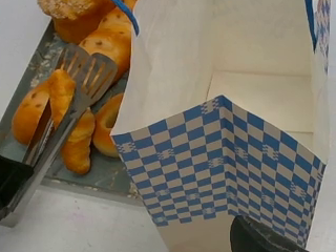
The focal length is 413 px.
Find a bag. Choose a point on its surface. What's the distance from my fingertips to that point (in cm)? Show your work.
Where the fingertips would meet: pixel (109, 225), depth ≈ 14.9 cm
Bag: pixel (232, 173), depth ≈ 32.8 cm
Forward = object depth - fingertip depth = 32.8 - 14.9 = 17.9 cm
Right of the fingertips ≈ 9.0 cm
Down from the fingertips ≈ -2.1 cm
Total distance = √(forward² + right² + down²) = √(17.9² + 9.0² + (-2.1)²) = 20.1 cm
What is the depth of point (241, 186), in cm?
33.3
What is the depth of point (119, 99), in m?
0.580
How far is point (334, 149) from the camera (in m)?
0.501
